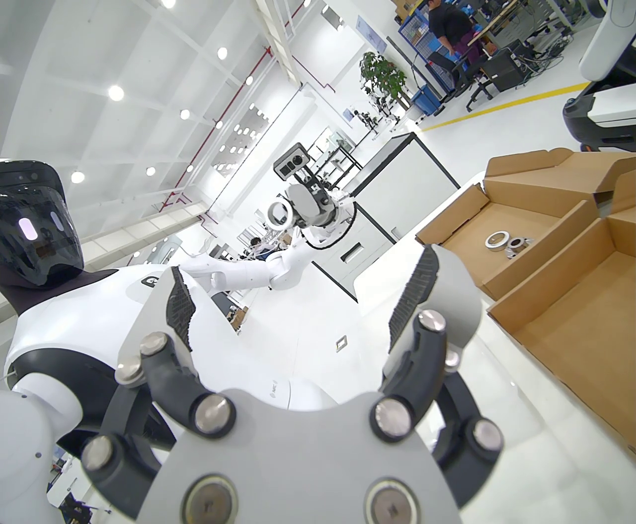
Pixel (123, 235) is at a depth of 491.9 centimeters.
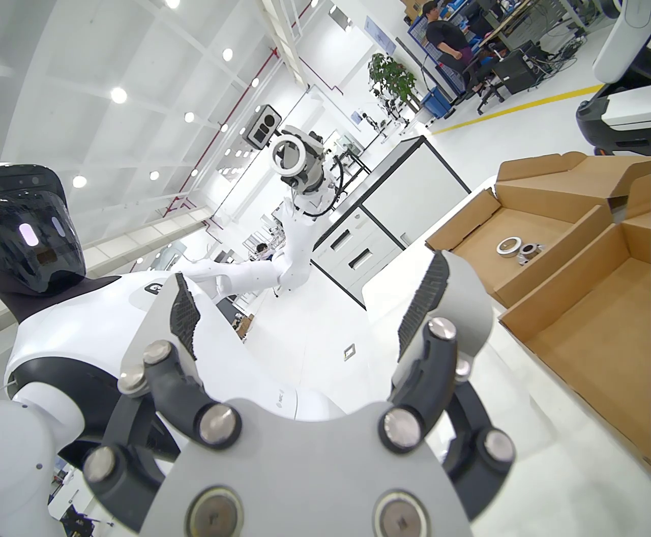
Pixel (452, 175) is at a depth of 98.8 centimeters.
